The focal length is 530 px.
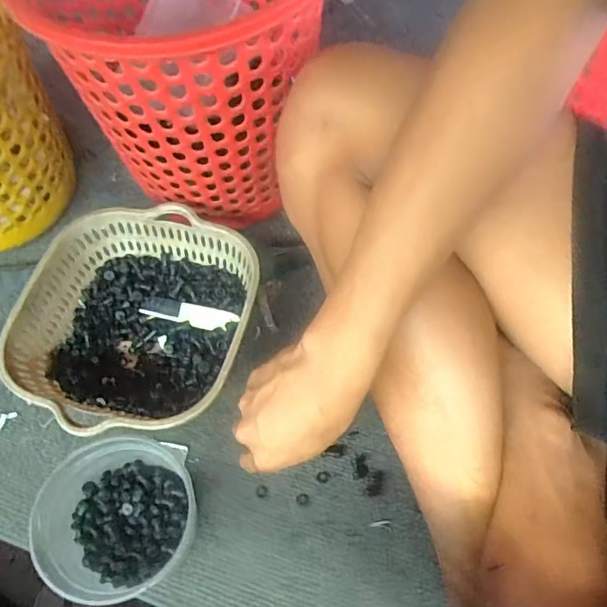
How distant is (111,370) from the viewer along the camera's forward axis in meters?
0.485

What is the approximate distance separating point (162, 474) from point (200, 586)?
3.68 inches

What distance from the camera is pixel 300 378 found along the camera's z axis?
350 mm

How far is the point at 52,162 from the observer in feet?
1.807

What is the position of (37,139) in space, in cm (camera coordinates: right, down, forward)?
(-25.7, -15.7, 52.5)

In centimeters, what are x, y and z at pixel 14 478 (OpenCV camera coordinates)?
(-25.3, 15.4, 45.5)

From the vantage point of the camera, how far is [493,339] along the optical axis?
0.363 meters

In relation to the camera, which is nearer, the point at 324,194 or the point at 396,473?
the point at 324,194

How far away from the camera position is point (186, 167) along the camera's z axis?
1.528 feet

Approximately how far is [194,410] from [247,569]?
0.139 meters

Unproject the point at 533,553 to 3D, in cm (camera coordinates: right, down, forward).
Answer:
(14.8, 16.1, 32.9)

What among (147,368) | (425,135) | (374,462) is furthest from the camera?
(147,368)

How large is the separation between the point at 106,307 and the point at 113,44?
0.243 m

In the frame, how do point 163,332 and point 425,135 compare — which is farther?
point 163,332

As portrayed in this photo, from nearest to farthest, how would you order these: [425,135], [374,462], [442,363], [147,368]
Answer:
[425,135] < [442,363] < [374,462] < [147,368]

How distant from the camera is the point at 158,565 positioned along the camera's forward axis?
391 mm

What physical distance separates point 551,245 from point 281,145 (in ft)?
0.675

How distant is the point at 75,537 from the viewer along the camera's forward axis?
411 mm

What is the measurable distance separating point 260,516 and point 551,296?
283mm

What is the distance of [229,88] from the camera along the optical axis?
0.399 meters

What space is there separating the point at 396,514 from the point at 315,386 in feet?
0.530

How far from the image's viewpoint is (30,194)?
53.7 centimetres

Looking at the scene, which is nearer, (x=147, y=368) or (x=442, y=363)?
(x=442, y=363)
